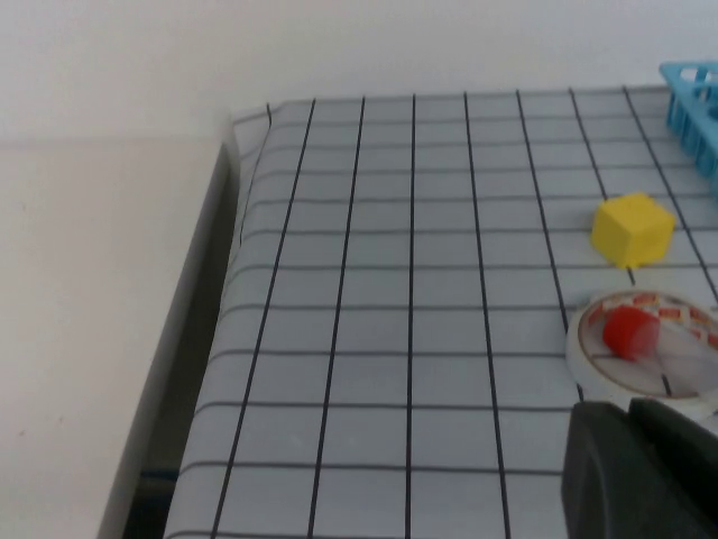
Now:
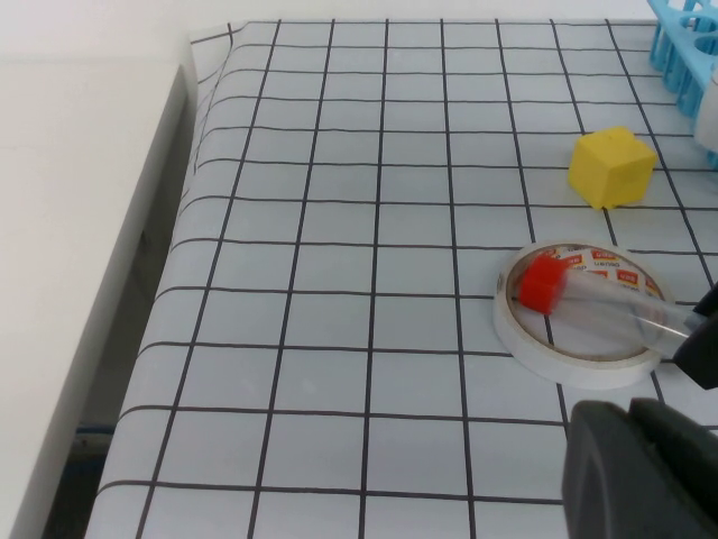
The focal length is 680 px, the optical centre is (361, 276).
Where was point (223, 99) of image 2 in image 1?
[265, 175]
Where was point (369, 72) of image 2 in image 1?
[399, 145]
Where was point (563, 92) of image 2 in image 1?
[584, 158]
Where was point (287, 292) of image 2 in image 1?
[330, 354]
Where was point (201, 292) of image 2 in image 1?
[250, 356]
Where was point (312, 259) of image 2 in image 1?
[352, 323]
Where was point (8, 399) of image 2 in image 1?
[73, 459]
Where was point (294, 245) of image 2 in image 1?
[335, 310]
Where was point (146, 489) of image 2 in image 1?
[208, 537]
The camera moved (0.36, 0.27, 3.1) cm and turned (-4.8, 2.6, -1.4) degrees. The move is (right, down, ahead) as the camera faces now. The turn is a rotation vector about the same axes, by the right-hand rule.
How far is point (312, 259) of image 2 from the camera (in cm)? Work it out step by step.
Same point in image 1: (352, 323)
Lens distortion: small
Without the rotation = (352, 323) rotated by (4.8, -2.6, 1.4) degrees = (321, 265)
Shift in x = 321 - 312 = 9 px, too small to triangulate
Estimated depth ≈ 43.4 cm
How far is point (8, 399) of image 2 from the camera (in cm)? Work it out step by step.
Same point in image 1: (73, 459)
Lens distortion: small
Without the rotation = (73, 459) rotated by (4.8, -2.6, 1.4) degrees = (38, 395)
Shift in x = 38 - 8 = 30 px
Pixels from centre = 38 - 361 = -323 px
Depth = (focal length × move right - pixels from centre × move ahead) / shift = (680 × 0.36 - (-323) × 3.1) / 30 = (244.8 - (-1001.3)) / 30 = 1246.1 / 30 = 41.5 cm
